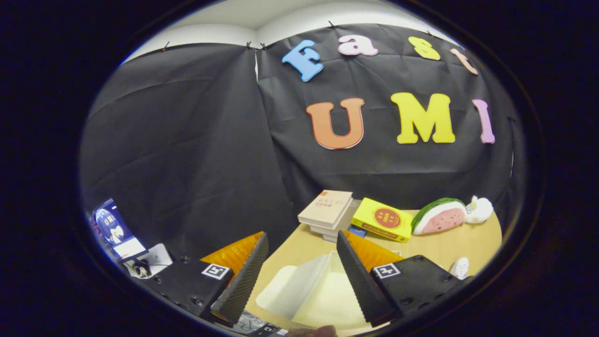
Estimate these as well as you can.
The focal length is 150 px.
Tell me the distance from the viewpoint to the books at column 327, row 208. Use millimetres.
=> 621 millimetres.
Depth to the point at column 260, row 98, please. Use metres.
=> 0.863 metres.
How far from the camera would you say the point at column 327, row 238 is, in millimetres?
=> 567 millimetres.
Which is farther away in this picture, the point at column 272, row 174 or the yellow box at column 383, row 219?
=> The point at column 272, row 174.
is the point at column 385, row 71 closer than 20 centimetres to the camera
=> No.
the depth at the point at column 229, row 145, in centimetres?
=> 72.6 centimetres.
